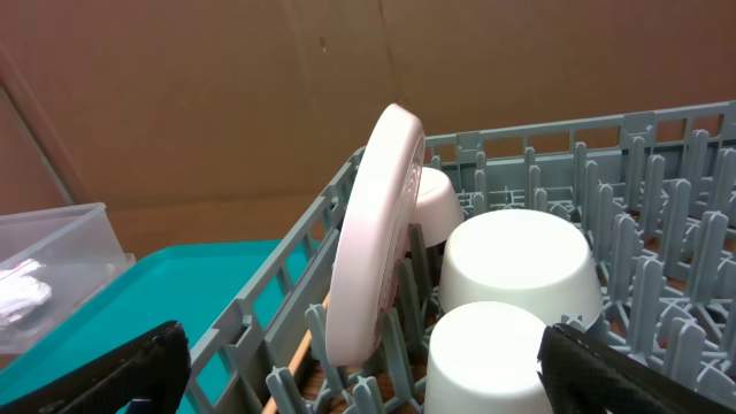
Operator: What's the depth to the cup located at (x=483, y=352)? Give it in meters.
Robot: 0.161 m from the camera.
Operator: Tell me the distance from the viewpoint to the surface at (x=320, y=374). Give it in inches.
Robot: I'd say 12.4 in.
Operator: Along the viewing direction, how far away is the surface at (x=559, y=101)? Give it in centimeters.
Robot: The depth is 51.7 cm.
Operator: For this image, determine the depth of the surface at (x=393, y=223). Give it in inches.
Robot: Approximately 7.5 in.
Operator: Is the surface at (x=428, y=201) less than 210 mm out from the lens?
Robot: no
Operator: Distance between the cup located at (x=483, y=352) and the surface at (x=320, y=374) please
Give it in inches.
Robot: That's roughly 7.6 in.
